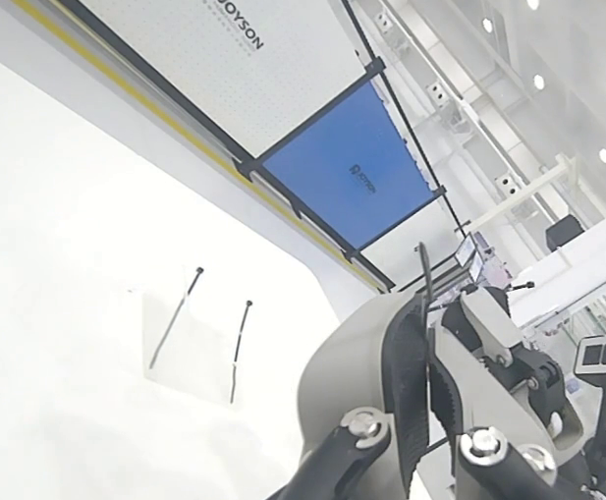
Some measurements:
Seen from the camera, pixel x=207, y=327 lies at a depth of 46.4 centimetres.
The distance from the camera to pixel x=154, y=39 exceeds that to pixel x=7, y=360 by 195.4 centimetres.
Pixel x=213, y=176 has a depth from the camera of 242.3 centimetres.
